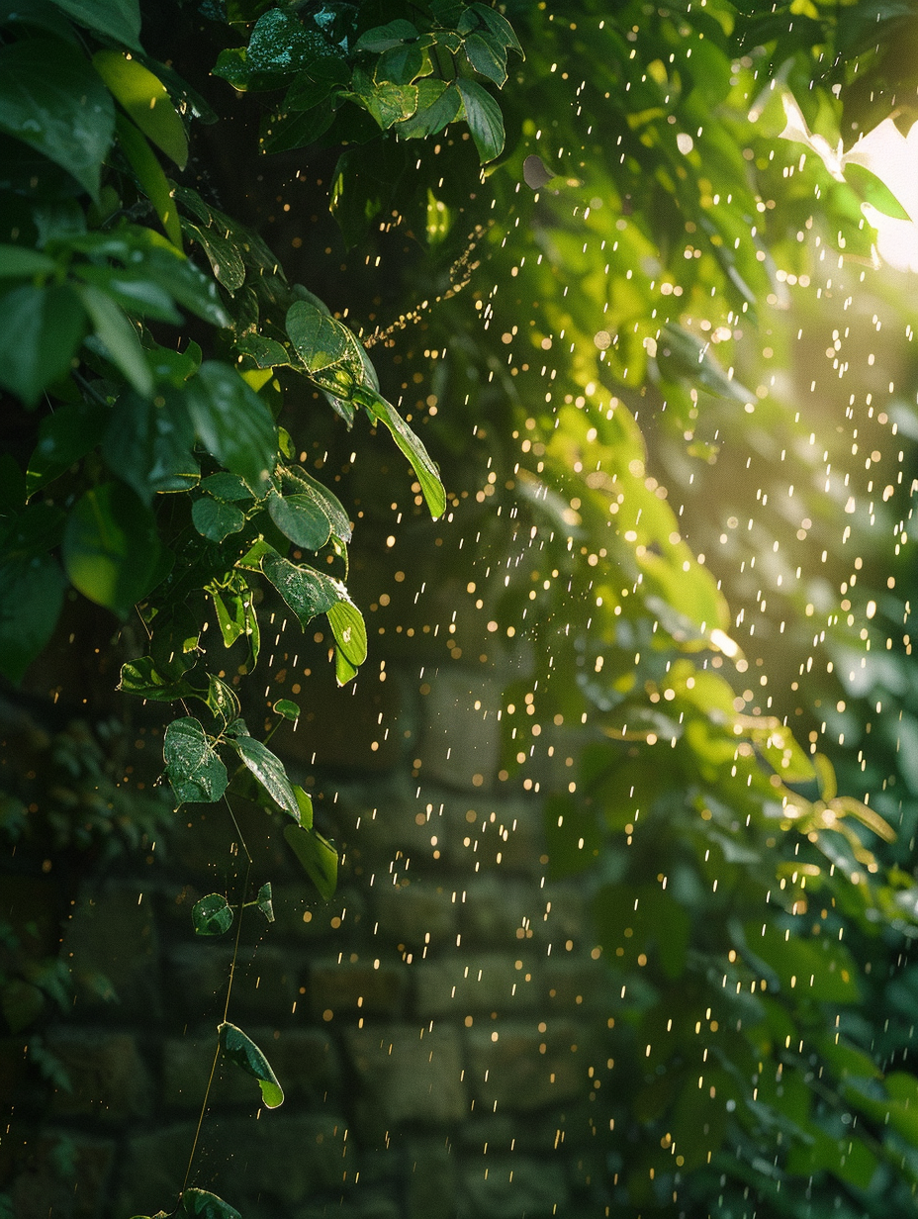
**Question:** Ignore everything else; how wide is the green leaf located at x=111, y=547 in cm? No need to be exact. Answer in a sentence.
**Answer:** It measures about 6 cm.

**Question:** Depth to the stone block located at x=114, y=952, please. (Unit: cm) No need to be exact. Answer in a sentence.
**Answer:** The camera is 170 cm from the stone block located at x=114, y=952.

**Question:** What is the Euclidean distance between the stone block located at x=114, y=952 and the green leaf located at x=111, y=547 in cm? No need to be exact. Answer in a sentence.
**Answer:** I'd say 112 cm.

